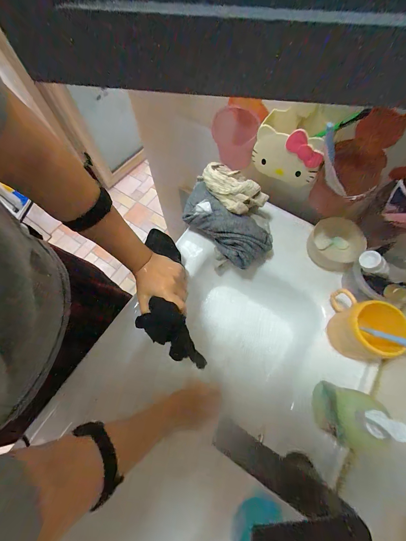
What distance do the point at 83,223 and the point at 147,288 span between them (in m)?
0.146

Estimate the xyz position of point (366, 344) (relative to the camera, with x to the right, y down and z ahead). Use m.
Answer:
(0.257, 0.117, 0.359)

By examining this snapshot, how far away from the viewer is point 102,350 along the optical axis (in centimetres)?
46.0

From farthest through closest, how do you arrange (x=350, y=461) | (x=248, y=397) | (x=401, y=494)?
(x=248, y=397) > (x=350, y=461) > (x=401, y=494)

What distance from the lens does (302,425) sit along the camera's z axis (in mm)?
414

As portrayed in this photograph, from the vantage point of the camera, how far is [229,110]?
445 mm

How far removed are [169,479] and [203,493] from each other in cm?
6.8

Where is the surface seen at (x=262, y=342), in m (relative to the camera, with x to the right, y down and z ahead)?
(0.134, 0.162, 0.511)

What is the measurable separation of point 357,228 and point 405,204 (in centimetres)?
8.7

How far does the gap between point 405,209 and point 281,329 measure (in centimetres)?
31.9

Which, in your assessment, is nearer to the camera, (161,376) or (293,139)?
(293,139)

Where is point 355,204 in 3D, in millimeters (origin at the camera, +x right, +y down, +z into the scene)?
(301, -131, 451)

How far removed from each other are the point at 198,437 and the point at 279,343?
253mm

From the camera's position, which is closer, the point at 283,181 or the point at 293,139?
the point at 293,139

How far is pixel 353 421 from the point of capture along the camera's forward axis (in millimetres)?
340

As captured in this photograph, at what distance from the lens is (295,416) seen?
1.396ft

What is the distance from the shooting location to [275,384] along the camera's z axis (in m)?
0.466

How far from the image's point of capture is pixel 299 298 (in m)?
0.504

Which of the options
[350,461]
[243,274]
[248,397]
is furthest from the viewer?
[243,274]

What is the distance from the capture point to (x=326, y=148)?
1.218 feet

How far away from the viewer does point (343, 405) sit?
1.173ft

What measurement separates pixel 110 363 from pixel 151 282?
0.657ft

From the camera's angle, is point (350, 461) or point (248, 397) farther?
point (248, 397)
